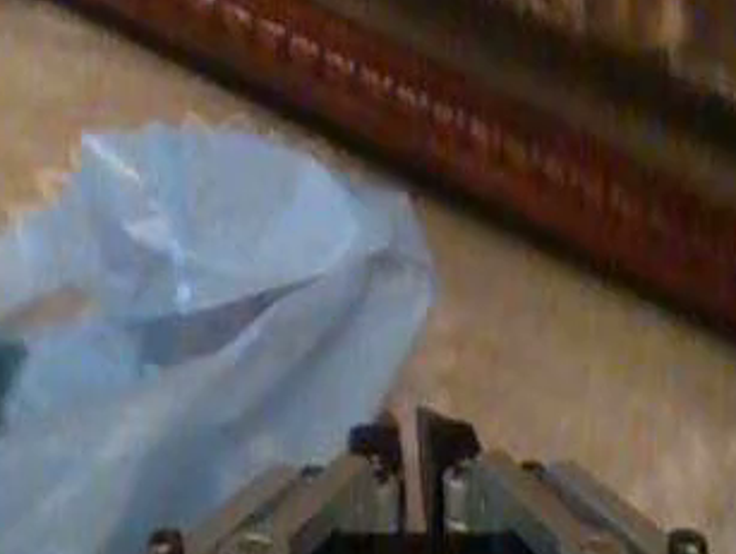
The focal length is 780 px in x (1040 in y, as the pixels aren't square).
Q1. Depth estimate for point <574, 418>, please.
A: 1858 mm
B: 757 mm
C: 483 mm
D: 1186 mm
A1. B

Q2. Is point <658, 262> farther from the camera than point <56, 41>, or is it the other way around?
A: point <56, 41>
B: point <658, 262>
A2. A

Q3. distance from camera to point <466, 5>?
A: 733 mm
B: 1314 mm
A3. A

